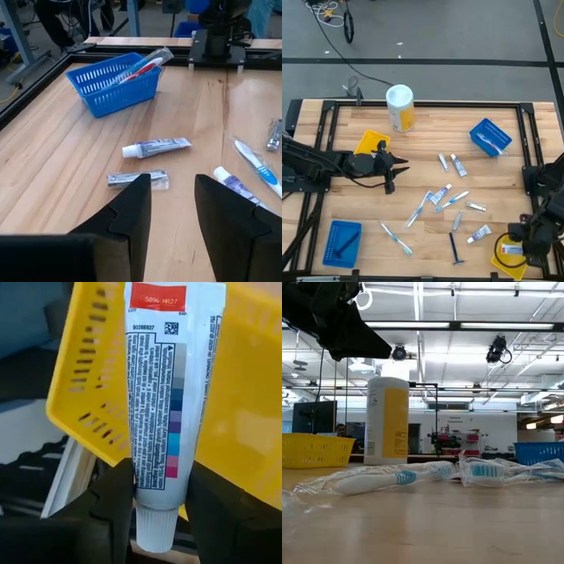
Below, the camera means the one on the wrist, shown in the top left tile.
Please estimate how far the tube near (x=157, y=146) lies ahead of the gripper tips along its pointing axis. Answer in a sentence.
Measured along the approach axis, the fingertips are short of the tube near (x=157, y=146) by 25.0 centimeters.
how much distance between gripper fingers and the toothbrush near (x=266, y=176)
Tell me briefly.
The toothbrush near (x=266, y=176) lies roughly 26.1 centimeters from the fingertips.
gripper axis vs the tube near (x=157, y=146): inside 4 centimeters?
no
